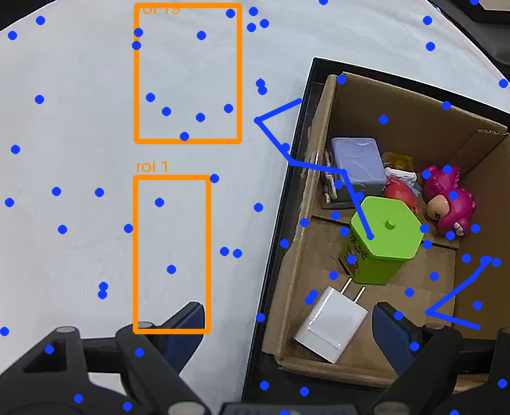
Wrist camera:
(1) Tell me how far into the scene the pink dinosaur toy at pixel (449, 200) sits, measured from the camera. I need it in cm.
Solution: 24.7 centimetres
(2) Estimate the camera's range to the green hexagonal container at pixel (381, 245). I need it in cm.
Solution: 21.9 centimetres
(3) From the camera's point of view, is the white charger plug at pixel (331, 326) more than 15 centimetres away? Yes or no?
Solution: yes
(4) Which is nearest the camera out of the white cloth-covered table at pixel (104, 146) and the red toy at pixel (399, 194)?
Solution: the red toy
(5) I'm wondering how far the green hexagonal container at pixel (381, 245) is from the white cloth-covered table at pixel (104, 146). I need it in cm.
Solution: 26.5 centimetres
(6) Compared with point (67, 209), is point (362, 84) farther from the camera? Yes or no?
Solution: no
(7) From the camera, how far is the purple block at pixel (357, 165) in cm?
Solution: 24.7 centimetres
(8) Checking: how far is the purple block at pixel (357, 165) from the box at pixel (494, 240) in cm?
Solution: 11.8 centimetres
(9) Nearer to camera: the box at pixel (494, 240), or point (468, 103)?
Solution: the box at pixel (494, 240)
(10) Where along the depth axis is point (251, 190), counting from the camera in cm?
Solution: 29.9 centimetres
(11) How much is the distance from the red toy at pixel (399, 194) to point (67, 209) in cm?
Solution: 28.8 centimetres
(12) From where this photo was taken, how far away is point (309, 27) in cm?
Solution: 39.0 centimetres
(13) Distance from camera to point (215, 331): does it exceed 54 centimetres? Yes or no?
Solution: no
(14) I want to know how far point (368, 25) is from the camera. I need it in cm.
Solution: 39.5 centimetres
